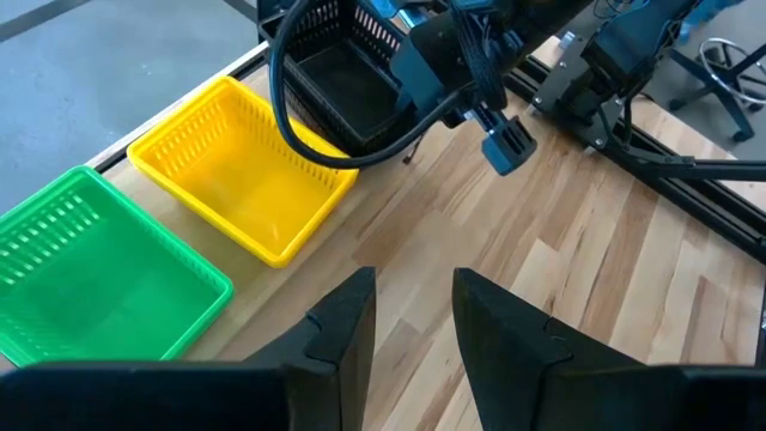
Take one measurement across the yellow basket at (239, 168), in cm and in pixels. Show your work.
Physical span ≈ 15.7 cm
Edges: (174, 113), (320, 224)
Apparent span = √((320 - 174)² + (224 - 113)²) = 183 px
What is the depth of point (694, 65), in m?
1.850
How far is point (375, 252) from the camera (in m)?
0.438
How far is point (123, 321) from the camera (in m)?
0.315
